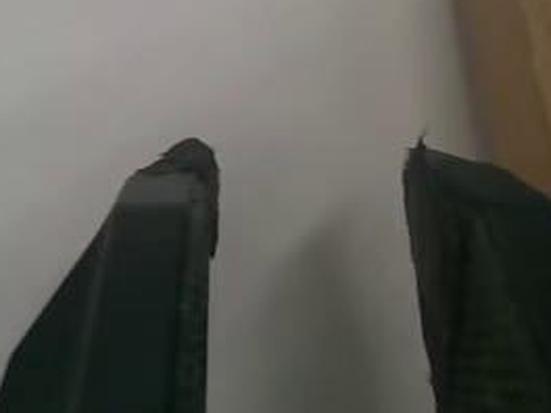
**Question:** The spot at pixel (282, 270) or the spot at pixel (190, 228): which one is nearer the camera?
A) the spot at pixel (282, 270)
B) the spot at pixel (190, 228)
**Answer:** B

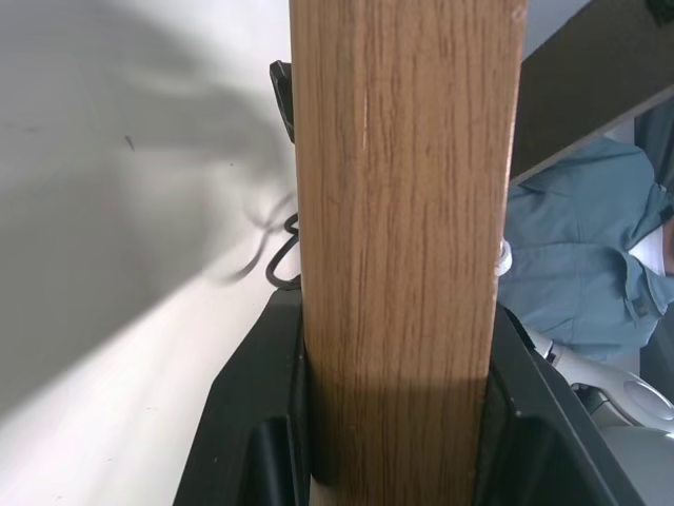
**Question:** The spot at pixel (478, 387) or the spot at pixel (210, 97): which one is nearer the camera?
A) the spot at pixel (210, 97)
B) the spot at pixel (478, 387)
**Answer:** B

